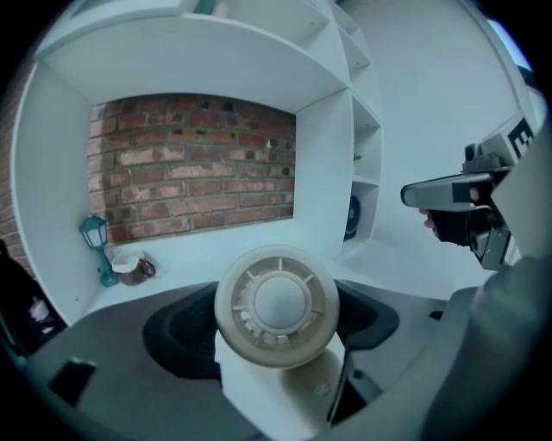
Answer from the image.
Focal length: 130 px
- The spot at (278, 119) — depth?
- 505 mm
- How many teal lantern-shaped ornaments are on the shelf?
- There is one teal lantern-shaped ornament.
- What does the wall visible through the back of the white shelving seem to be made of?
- It seems to be made of brick.
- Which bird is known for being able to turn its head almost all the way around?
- The owl
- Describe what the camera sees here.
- A fisheye view shows a round cream-colored object with ribs around its center, held between dark gripper fingers. Behind it is a white shelving unit with a few small items on it, and brick shows through an opening at the back. Another gripper-like device is visible at the right.
